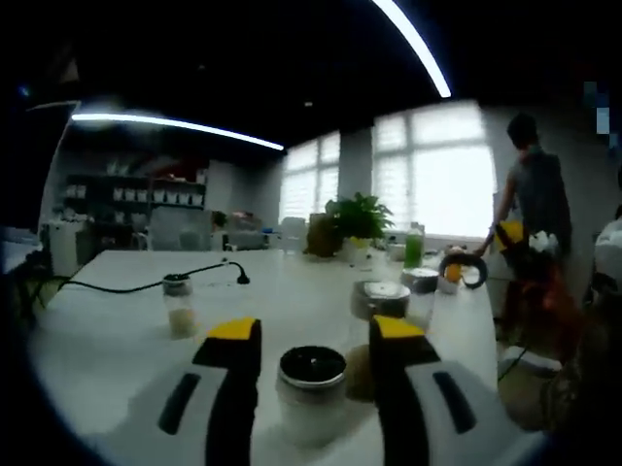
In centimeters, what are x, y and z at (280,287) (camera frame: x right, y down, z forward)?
(-9.7, 15.6, 52.9)

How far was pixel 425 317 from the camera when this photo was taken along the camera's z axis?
0.22m

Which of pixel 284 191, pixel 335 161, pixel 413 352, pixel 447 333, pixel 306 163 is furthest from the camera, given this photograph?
pixel 284 191

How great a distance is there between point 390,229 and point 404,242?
0.29 meters

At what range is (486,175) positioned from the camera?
1662 millimetres

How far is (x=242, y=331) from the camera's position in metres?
0.09

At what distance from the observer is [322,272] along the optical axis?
75.9cm

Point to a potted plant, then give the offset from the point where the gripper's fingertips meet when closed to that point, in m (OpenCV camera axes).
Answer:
(356,221), offset (0.204, -0.094, 0.887)

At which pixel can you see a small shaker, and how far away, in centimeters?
(178, 306), 21.6 centimeters

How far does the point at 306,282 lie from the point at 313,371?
50.8 centimetres

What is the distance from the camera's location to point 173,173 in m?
4.02

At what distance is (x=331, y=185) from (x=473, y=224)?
2.39 meters

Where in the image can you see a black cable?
(136, 289)

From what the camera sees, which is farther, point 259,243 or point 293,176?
point 293,176

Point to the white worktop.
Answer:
[126,340]

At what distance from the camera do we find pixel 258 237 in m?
2.43

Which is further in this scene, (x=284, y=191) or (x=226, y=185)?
(x=226, y=185)

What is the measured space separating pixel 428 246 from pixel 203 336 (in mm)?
2502

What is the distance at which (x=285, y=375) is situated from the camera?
0.310ft

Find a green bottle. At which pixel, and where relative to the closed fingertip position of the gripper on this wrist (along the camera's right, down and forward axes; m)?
(415, 246), offset (0.350, 0.004, 0.525)

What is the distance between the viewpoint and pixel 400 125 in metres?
2.47

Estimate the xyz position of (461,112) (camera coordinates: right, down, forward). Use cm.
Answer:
(187.9, -153.5, 178.8)
